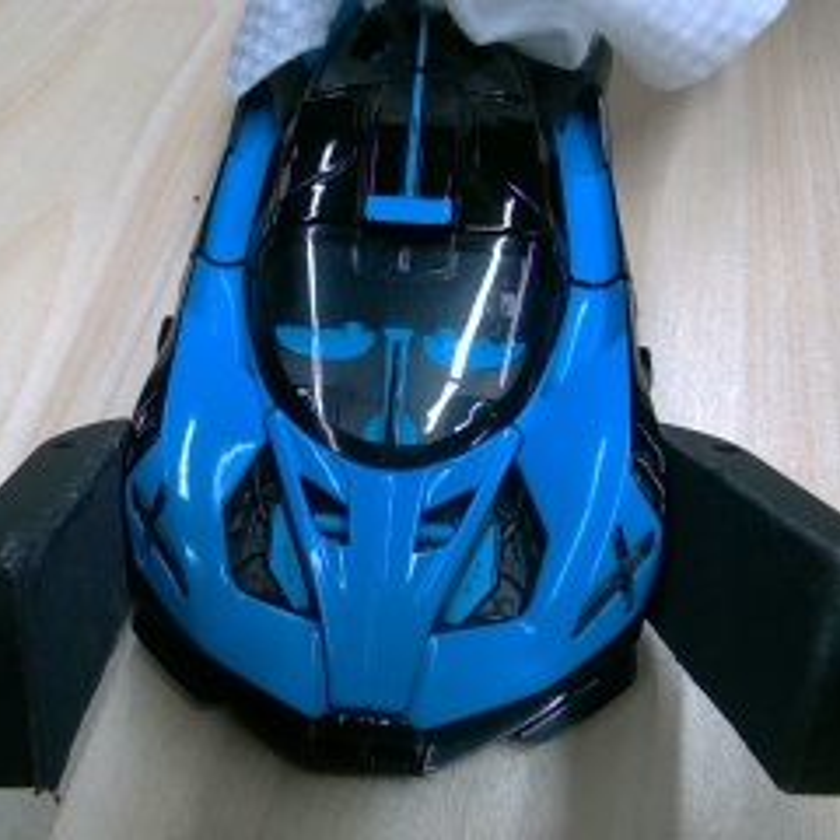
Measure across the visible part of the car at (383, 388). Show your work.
Actual size ≈ 5.8 cm
Edge pixels: (148, 388), (645, 388)
Size in the image = 645 - 148 = 497 px
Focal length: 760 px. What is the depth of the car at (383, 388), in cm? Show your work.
Depth = focal length · actual size / size in the image = 760 · 5.8 / 497 = 8.9 cm
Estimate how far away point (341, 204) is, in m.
0.096
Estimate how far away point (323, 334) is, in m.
0.089
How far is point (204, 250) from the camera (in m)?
0.100
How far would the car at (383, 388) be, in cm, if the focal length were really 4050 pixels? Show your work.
Depth = focal length · actual size / size in the image = 4050 · 5.8 / 497 = 47.3 cm
